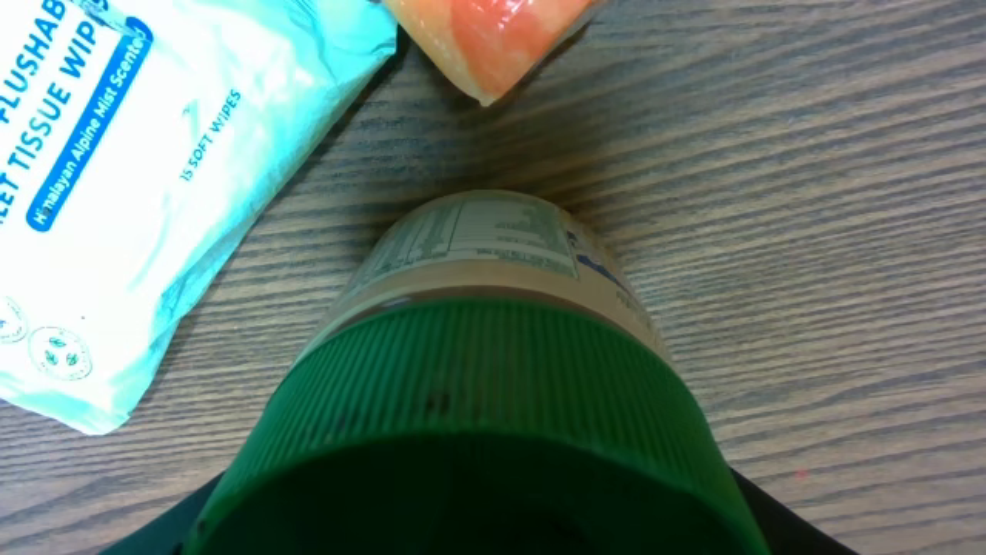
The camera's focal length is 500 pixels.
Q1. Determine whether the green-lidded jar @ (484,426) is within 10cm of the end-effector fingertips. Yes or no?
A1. yes

